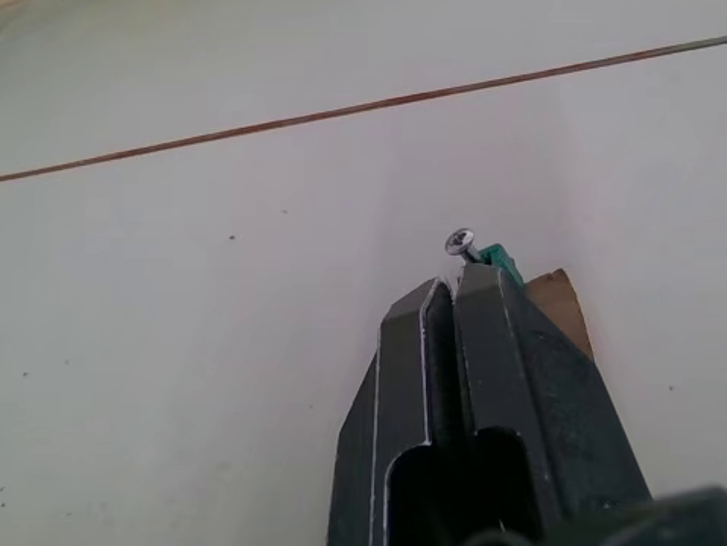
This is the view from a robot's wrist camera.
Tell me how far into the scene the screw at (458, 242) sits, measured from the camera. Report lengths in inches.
4.8 in

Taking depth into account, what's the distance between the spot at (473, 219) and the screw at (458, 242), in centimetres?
1.1 cm

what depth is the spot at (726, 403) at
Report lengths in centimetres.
9.7 cm

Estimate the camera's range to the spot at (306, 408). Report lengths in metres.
0.114 m

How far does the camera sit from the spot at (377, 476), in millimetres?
63 mm

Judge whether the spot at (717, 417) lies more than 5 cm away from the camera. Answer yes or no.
yes

